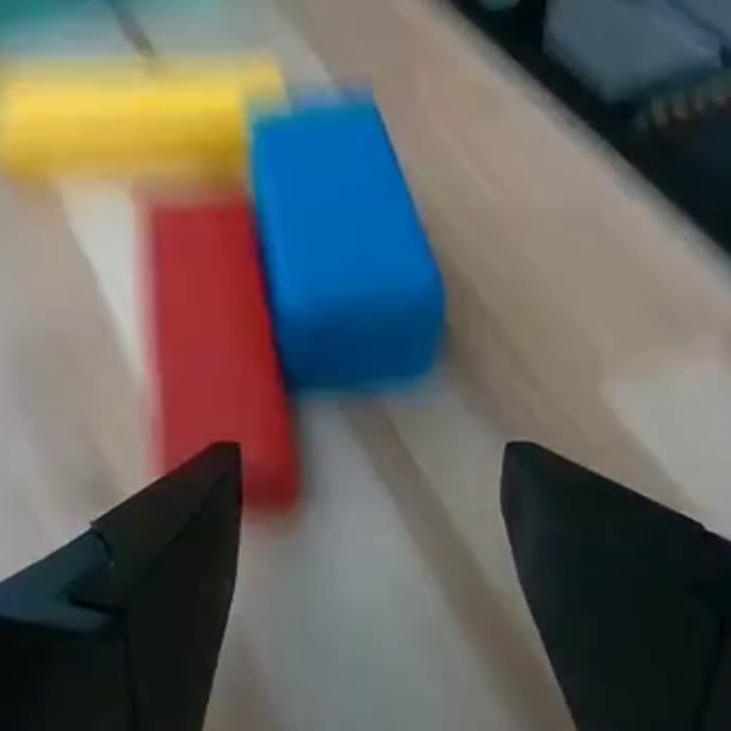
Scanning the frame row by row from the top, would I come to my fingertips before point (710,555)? Yes.
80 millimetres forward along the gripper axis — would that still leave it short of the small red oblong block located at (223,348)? No.
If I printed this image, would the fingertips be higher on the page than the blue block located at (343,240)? No.
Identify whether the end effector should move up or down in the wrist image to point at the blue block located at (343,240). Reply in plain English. Camera frame says up.
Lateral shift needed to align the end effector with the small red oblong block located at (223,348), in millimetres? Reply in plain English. It's 27 millimetres left.
